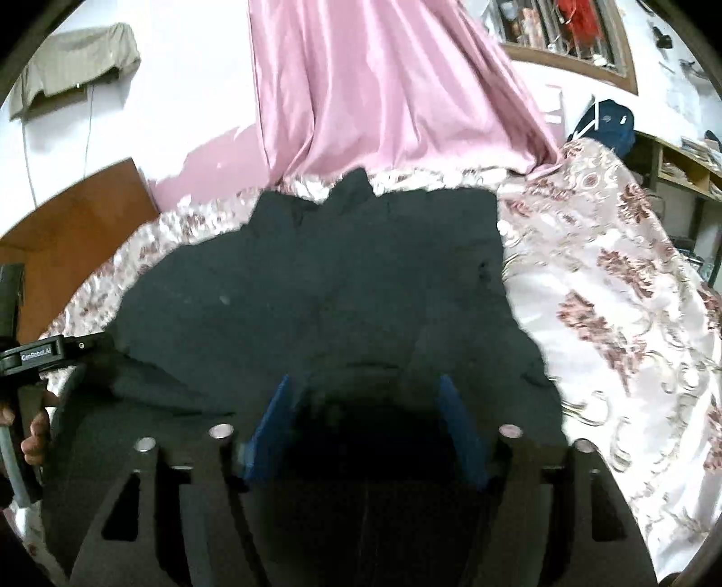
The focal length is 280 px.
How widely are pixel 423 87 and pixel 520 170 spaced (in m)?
0.38

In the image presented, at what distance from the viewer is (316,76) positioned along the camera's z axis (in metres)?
0.67

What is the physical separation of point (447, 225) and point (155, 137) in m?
1.33

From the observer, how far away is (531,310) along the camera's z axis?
7.73 inches

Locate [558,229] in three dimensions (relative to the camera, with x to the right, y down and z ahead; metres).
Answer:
(0.370, -0.137, 0.413)

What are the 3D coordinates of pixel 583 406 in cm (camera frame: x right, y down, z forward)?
(14.4, 6.7, 12.8)

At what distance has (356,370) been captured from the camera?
15.0 centimetres

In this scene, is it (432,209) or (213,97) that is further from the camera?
(213,97)

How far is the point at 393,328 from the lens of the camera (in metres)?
0.17

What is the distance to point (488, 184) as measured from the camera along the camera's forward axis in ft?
2.00

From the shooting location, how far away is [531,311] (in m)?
0.20

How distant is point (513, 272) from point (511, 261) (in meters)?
0.02

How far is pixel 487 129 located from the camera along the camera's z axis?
68.2 cm

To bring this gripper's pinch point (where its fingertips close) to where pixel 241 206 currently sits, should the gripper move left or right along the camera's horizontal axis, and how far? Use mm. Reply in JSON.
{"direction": "left", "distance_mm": 360}

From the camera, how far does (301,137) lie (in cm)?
80.1

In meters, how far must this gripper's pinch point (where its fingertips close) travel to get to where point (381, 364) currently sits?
0.02

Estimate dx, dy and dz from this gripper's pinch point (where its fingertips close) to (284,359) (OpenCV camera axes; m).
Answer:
(-0.049, -0.001, 0.038)

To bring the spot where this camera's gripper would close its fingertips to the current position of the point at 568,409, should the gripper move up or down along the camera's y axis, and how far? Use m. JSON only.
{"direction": "down", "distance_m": 0.031}

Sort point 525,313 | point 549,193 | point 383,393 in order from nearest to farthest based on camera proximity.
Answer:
1. point 383,393
2. point 525,313
3. point 549,193

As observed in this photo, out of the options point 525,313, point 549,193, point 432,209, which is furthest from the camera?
point 549,193

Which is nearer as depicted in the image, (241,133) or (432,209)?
(432,209)

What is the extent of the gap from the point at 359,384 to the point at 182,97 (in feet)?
4.28

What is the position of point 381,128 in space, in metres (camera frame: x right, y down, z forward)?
(0.063, -0.543, 0.741)

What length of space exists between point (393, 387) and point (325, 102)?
909mm

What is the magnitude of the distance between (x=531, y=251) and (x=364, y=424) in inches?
9.70

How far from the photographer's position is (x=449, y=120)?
0.69 m

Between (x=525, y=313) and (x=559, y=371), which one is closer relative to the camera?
(x=559, y=371)
